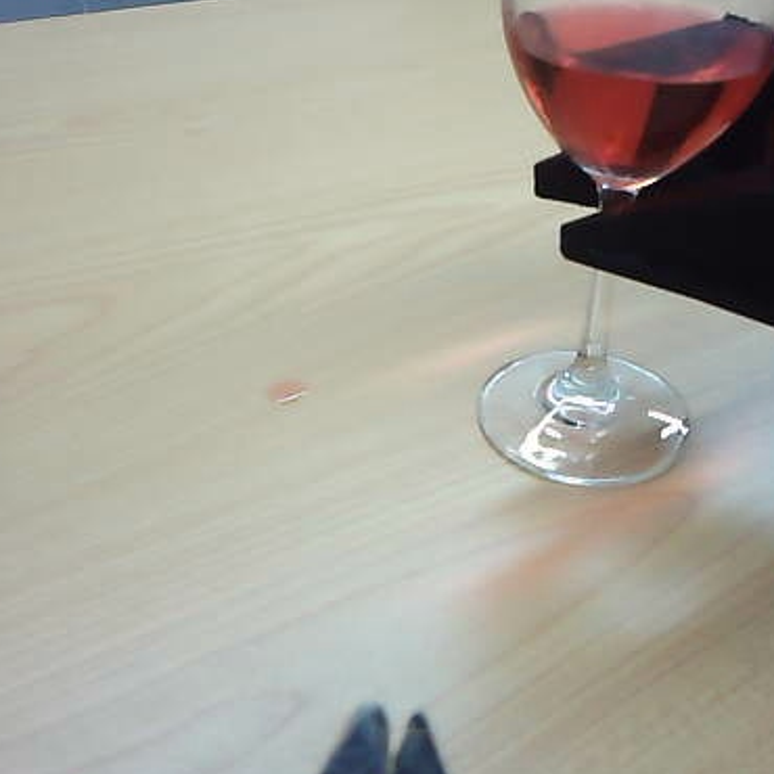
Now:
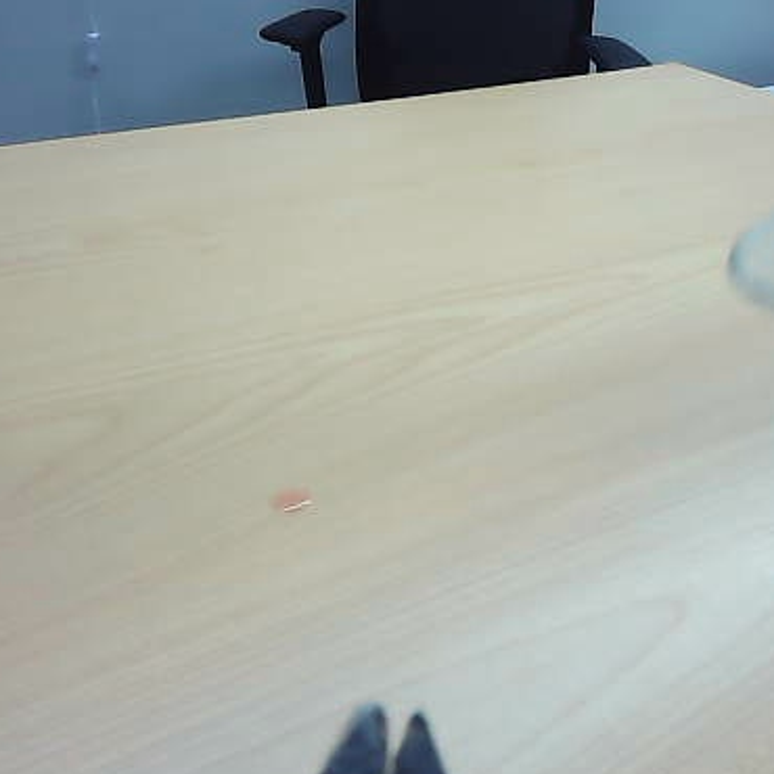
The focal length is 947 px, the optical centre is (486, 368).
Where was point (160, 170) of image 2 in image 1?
[146, 50]
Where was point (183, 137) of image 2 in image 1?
[170, 15]
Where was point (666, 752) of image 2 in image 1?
[675, 644]
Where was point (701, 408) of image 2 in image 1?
hidden
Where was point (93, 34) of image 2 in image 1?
out of view
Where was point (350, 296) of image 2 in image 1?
[348, 182]
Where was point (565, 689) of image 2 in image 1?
[572, 581]
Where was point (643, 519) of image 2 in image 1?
[653, 412]
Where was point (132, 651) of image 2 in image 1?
[124, 541]
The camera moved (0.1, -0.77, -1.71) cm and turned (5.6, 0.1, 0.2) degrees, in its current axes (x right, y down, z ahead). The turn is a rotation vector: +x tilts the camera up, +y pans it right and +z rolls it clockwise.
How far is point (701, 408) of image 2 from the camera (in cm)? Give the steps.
Match in image 1: hidden, so can't triangulate
Depth ~ 42.5 cm
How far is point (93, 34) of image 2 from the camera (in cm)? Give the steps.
Match in image 1: out of view, so can't triangulate
Depth ~ 174.2 cm
